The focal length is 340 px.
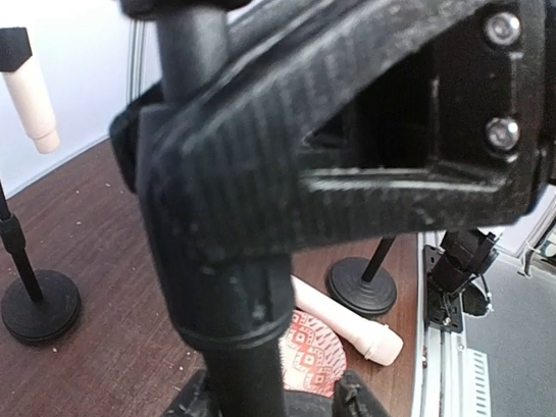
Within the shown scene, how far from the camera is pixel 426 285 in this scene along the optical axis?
1.722 feet

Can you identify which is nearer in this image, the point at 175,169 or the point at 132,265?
the point at 175,169

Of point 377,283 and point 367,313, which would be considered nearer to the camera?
point 367,313

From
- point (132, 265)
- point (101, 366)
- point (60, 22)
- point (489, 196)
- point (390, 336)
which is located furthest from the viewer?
point (60, 22)

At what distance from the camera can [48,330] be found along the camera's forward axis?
31.5cm

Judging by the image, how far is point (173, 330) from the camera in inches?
15.02

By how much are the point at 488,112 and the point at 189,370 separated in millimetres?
378

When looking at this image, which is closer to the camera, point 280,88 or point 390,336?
point 280,88

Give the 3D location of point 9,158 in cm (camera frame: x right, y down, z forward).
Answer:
(-48.4, -9.0, 48.5)

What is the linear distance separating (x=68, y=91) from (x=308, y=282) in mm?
583

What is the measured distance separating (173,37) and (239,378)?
6.0 centimetres

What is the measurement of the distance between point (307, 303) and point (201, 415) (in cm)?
37.5

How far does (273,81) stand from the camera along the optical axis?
0.041 meters

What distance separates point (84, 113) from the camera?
64.2 cm

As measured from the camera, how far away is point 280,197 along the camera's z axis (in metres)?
0.047

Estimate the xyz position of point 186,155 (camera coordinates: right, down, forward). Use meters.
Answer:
(-0.011, -0.006, 0.041)

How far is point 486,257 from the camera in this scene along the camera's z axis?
44.5 centimetres

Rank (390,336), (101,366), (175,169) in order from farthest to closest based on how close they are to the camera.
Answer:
(390,336), (101,366), (175,169)

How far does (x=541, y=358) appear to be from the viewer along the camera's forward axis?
0.439 metres

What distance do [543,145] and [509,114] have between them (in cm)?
1.8

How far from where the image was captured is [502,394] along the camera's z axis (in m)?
0.379

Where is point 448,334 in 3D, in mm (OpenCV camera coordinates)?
(262, 193, 459)

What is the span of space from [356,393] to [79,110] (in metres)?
0.748
